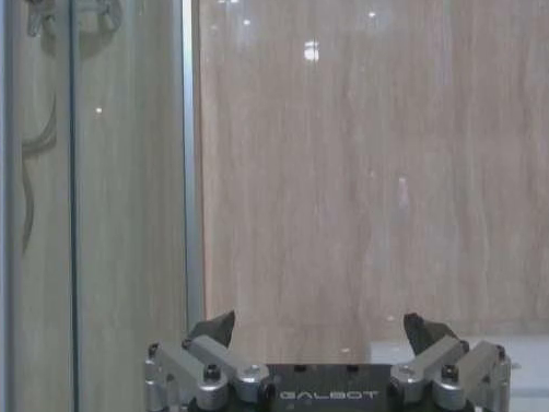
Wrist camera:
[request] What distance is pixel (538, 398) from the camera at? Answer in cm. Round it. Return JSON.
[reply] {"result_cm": 47}
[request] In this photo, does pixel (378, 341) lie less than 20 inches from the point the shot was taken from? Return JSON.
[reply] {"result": false}
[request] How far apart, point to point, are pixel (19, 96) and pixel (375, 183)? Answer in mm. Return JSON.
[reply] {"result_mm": 646}
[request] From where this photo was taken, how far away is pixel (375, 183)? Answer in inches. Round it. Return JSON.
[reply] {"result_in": 32}
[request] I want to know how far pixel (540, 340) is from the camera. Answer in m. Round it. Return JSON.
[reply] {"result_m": 0.63}
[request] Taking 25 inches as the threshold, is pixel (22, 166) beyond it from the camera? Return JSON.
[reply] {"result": false}
